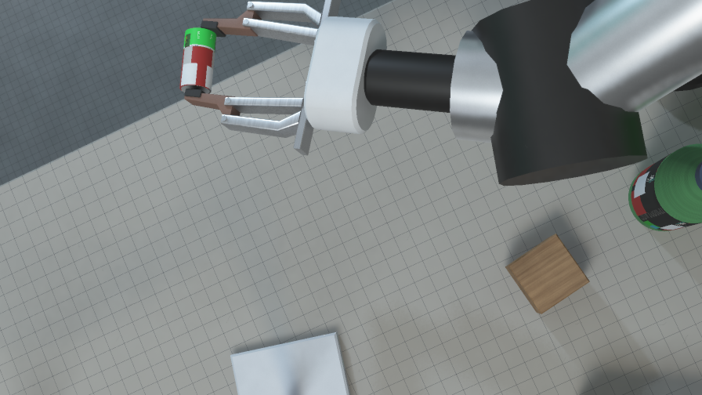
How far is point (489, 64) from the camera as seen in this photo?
673 millimetres

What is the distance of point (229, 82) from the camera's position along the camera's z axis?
0.96 metres

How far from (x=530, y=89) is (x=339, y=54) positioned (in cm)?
15.4

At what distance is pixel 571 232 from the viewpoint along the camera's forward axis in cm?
90.9

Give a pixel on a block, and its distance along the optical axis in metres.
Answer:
[547,274], 0.857 metres

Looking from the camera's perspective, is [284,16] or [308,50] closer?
[284,16]

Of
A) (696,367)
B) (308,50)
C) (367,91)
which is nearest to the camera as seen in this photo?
(367,91)

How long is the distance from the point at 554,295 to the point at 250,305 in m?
0.29

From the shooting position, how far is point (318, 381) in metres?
0.91

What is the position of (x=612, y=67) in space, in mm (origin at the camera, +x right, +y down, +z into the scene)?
(171, -86, 627)

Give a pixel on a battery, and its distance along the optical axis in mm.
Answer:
(198, 59), 781 mm

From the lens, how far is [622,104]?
0.65 m

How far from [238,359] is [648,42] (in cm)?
49.6

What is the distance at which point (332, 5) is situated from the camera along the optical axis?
76.2 cm

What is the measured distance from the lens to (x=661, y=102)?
912 mm

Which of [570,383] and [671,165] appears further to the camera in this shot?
[570,383]

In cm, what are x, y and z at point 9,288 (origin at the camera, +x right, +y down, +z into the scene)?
(-34.3, 9.1, 96.0)

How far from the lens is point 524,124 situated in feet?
2.14

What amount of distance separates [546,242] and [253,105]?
29.6 cm
